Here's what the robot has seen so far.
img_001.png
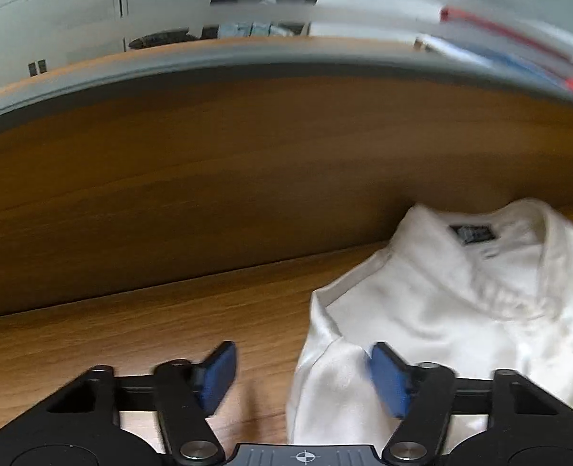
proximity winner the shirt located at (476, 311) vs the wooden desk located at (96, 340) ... the wooden desk
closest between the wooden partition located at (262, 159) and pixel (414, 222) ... the wooden partition located at (262, 159)
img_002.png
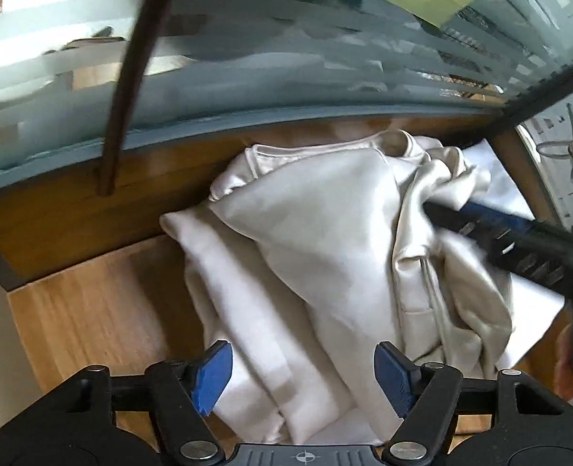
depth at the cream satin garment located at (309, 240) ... 20 cm
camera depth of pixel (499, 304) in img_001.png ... 23 cm
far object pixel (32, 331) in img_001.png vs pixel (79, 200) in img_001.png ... pixel (32, 331) in img_001.png
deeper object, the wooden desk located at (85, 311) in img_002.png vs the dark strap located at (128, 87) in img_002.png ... the wooden desk
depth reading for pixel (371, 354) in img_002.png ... 19 cm
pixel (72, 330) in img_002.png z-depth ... 22 cm
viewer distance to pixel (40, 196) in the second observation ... 14 cm
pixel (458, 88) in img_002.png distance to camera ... 29 cm
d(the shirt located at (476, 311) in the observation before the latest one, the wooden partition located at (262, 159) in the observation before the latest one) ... 18 cm
